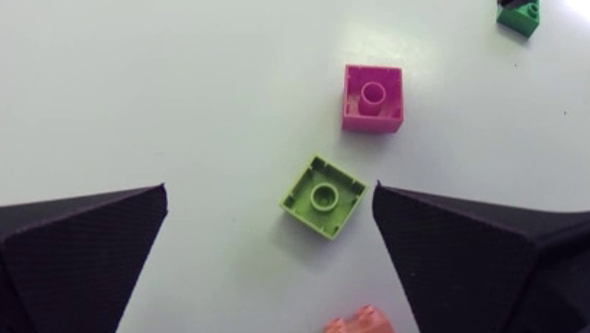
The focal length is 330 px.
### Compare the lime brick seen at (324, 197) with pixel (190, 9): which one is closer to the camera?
the lime brick seen at (324, 197)

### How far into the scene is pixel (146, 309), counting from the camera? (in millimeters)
167 mm, roughly.

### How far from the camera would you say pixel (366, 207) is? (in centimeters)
It's roughly 17.4 cm from the lens.

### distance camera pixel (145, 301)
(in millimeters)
It's about 168 mm away.

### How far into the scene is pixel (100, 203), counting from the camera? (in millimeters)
Depth: 72 mm.

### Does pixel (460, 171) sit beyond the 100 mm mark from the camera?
Yes.

